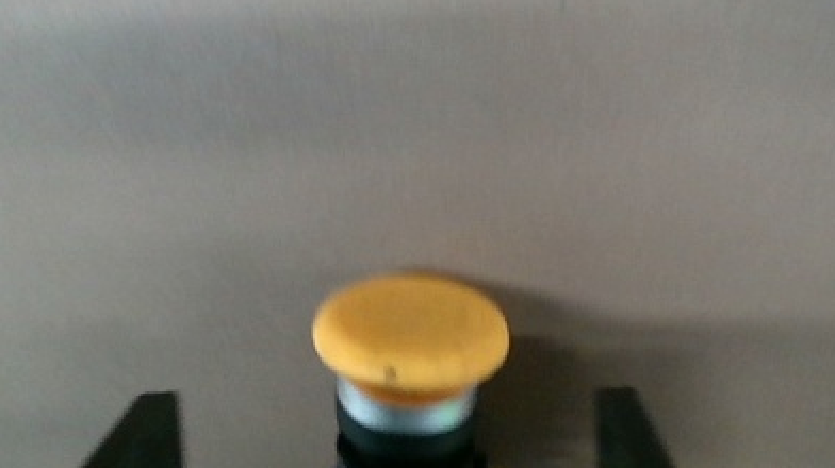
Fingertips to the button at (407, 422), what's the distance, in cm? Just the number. 1.6
